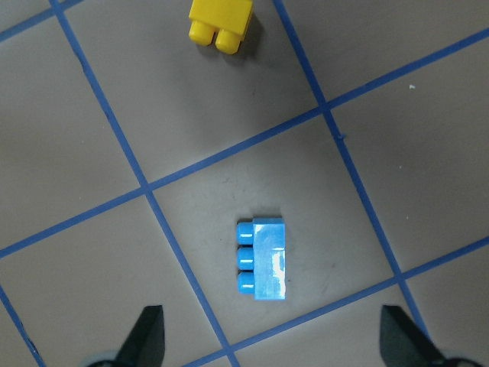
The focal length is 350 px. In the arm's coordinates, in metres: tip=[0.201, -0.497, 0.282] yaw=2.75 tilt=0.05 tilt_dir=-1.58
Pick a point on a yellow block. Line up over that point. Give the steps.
Yellow block: pixel (222, 18)
Going straight down, the gripper lands at: (262, 216)
Error right in the image ≈ -0.039 m
Error up in the image ≈ 0.223 m
Image right, in the arm's axes = (cos(yaw), sin(yaw)) = (cos(2.75), sin(2.75)) = (-0.924, 0.382)
Image up, in the arm's axes = (-sin(yaw), cos(yaw)) = (-0.382, -0.924)
Move = error right × image right + error up × image up = -0.039 × (-0.924, 0.382) + 0.223 × (-0.382, -0.924) = (-0.049, -0.221) m
Target = tip + move = (0.201, -0.497) + (-0.049, -0.221) = (0.152, -0.718) m
Length of the move = √((-0.049)² + (-0.221)²) = 0.226 m
Already lined up (within 0.02 m)? 0.226 ≥ 0.02, so no
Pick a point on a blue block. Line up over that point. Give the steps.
Blue block: pixel (263, 259)
Going straight down, the gripper lands at: (262, 216)
Error right in the image ≈ 0.000 m
Error up in the image ≈ -0.048 m
Image right, in the arm's axes = (cos(yaw), sin(yaw)) = (cos(2.75), sin(2.75)) = (-0.924, 0.382)
Image up, in the arm's axes = (-sin(yaw), cos(yaw)) = (-0.382, -0.924)
Move = error right × image right + error up × image up = 0.000 × (-0.924, 0.382) + (-0.048) × (-0.382, -0.924) = (0.018, 0.044) m
Target = tip + move = (0.201, -0.497) + (0.018, 0.044) = (0.219, -0.453) m
Length of the move = √(0.018² + 0.044²) = 0.048 m
Already lined up (within 0.02 m)? 0.048 ≥ 0.02, so no
